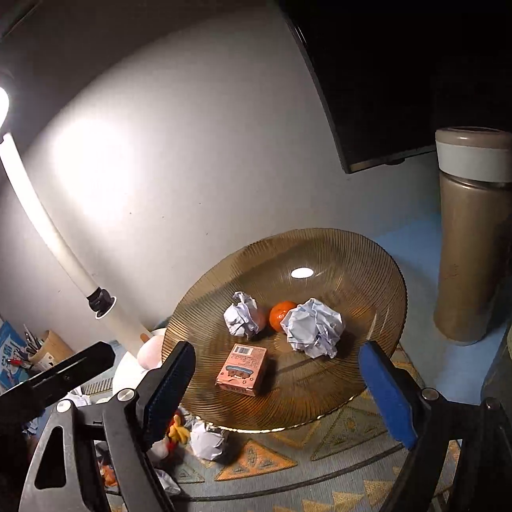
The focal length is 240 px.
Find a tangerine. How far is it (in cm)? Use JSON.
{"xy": [281, 313], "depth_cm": 28.6}
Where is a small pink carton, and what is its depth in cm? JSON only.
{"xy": [242, 368], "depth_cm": 24.4}
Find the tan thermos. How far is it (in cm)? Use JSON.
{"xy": [473, 236], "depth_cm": 13.0}
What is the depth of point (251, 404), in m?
0.219
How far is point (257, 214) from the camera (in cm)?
33.1
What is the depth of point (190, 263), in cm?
35.2
